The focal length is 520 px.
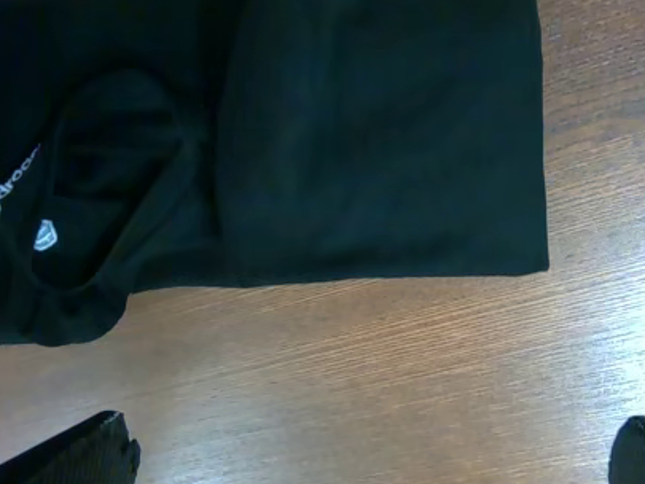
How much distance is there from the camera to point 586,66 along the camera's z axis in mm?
245

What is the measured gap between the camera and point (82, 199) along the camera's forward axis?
0.286 meters

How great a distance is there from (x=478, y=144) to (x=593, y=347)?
133mm

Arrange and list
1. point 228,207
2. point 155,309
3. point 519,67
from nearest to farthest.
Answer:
point 519,67, point 228,207, point 155,309

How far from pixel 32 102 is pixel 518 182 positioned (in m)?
0.251

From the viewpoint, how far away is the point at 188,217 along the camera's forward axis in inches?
11.07

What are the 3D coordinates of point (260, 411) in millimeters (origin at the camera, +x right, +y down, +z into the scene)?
(-38, 106, 326)

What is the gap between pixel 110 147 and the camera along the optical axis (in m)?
0.277

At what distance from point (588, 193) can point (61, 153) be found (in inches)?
10.81

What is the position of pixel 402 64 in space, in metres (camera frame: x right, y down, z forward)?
(0.038, -0.083, 0.241)

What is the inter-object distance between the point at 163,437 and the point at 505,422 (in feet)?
0.716

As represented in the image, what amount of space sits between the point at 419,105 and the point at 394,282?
0.099 meters

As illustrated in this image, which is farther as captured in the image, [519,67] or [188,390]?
[188,390]

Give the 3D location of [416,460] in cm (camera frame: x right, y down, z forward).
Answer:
(5.8, 13.4, 30.9)

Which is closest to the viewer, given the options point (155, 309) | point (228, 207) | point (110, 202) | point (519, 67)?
point (519, 67)

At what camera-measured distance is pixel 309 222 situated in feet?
0.856

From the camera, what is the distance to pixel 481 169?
0.244 metres

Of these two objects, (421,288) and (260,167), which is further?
(421,288)

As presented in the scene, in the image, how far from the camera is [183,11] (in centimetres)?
26.8

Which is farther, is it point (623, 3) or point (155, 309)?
point (155, 309)

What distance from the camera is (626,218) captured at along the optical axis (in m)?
0.255

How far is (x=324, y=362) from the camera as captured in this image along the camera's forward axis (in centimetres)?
30.9

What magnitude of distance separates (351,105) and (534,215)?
0.342 ft
